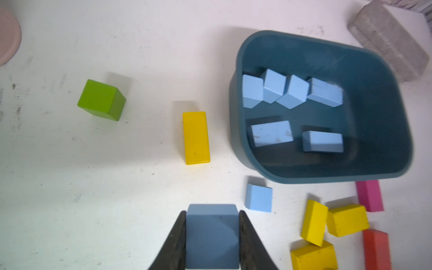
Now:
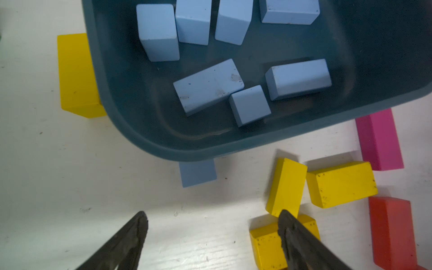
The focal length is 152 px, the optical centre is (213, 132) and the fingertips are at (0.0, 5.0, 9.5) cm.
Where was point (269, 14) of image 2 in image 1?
[312, 95]
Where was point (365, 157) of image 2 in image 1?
[361, 202]
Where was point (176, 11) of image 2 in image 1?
[264, 84]
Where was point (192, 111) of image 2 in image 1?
[259, 147]
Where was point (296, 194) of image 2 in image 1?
[321, 226]
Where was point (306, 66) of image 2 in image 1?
[330, 136]
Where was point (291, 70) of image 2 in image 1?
[321, 136]
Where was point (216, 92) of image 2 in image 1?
[276, 139]
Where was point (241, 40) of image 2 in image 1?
[292, 107]
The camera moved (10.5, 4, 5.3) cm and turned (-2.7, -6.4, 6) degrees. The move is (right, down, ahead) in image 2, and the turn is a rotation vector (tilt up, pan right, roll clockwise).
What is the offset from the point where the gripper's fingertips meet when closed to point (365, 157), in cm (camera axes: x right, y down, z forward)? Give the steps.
Same point in image 1: (361, 202)
Lens distortion: small
With the camera's turn undone = (361, 202) rotated by (2.7, 6.4, -6) degrees = (402, 184)
Shift in x = 402 - 365 = 37 px
Pixels from centre = 402 - 213 = 189 px
Depth = (focal length * move right - pixels from centre * move ahead) / shift = (152 * 10.5 - 189 * 5.3) / 37 = (1596 - 1001.7) / 37 = 594.3 / 37 = 16.1 cm
Right of the camera: about 16.2 cm
Down from the camera: about 2.5 cm
From the fingertips = (right, down, depth) - fingertips = (16.2, 2.5, 16.1) - (0.0, 5.0, 9.5) = (16.2, -2.5, 6.6) cm
Is that point where the fingertips would close? no
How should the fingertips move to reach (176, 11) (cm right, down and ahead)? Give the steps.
Same point in image 1: (264, 84)
Lens distortion: small
With the camera's turn undone = (264, 84) rotated by (2.7, 6.4, -6) degrees = (279, 67)
Shift in x = 279 - 176 = 103 px
Pixels from centre = 279 - 213 = 66 px
Depth = (focal length * move right - pixels from centre * move ahead) / shift = (152 * 10.5 - 66 * 5.3) / 103 = (1596 - 349.8) / 103 = 1246.2 / 103 = 12.1 cm
Right of the camera: about -3.0 cm
Down from the camera: about -9.1 cm
From the fingertips = (right, down, depth) - fingertips = (-3.0, -9.1, 12.1) - (0.0, 5.0, 9.5) = (-3.0, -14.1, 2.6) cm
Is that point where the fingertips would close? no
